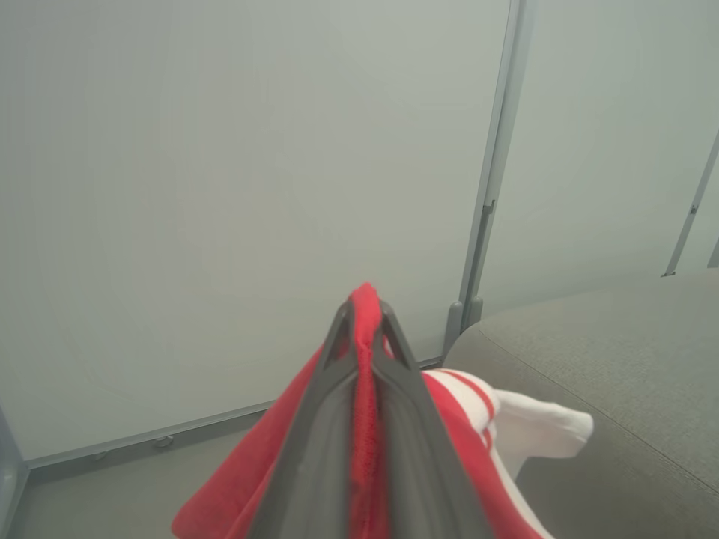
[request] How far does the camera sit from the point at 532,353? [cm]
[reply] 54 cm
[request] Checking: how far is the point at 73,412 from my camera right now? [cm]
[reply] 62 cm
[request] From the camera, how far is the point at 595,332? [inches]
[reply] 22 in
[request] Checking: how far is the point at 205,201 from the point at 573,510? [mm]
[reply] 689 mm
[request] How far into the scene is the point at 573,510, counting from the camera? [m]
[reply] 0.43 m
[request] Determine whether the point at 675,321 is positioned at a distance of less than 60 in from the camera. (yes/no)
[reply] Yes
